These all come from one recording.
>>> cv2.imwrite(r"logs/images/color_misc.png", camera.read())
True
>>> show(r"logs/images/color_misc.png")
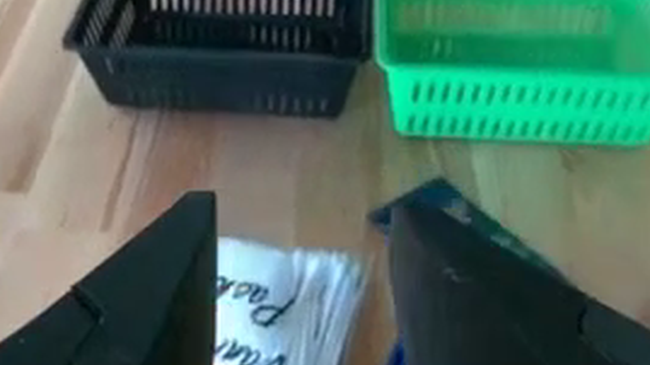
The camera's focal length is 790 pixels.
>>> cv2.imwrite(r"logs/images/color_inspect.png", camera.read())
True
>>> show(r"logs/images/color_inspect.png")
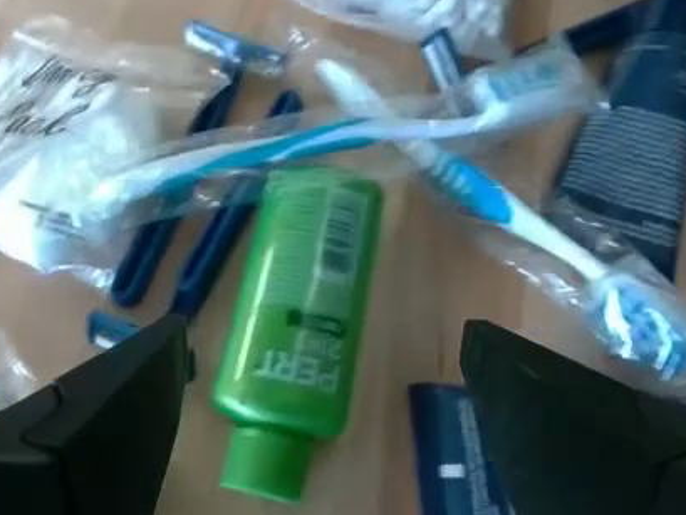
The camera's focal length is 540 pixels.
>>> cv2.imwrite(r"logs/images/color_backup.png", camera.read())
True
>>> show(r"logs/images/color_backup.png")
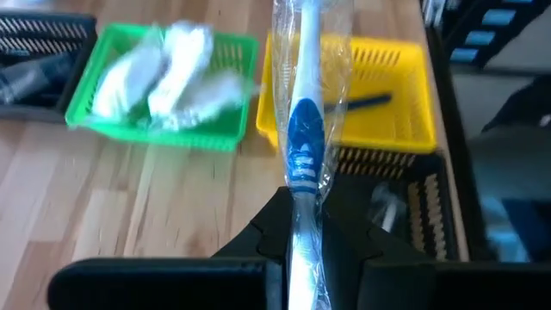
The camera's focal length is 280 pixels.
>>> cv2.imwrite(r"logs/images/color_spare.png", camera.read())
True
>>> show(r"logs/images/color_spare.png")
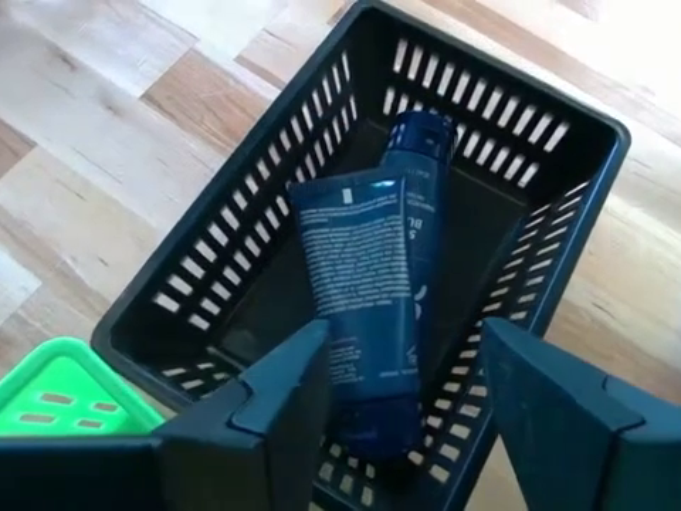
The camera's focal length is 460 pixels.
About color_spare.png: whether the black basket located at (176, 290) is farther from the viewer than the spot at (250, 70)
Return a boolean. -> false
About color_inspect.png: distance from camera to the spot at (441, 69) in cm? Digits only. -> 20.3
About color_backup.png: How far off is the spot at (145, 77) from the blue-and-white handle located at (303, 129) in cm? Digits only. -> 19.2
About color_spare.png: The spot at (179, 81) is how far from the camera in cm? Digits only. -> 22.5
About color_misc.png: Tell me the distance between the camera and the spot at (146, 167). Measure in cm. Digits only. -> 40.5
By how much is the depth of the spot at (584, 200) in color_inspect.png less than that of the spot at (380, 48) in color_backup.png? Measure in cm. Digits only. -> 9.2
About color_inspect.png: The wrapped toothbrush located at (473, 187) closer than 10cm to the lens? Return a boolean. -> false
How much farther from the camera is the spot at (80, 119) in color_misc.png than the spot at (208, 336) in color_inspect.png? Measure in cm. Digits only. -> 25.9
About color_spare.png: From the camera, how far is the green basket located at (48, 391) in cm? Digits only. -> 13.4
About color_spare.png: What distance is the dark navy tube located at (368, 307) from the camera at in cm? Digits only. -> 15.8
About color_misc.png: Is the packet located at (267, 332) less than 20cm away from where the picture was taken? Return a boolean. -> false
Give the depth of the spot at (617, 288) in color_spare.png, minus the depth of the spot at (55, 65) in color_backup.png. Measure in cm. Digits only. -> -9.2
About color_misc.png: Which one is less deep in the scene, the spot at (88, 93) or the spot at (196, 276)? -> spot at (196, 276)
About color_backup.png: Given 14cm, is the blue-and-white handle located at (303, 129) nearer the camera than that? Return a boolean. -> true
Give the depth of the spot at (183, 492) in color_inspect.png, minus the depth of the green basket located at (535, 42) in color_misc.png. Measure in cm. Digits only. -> -32.7
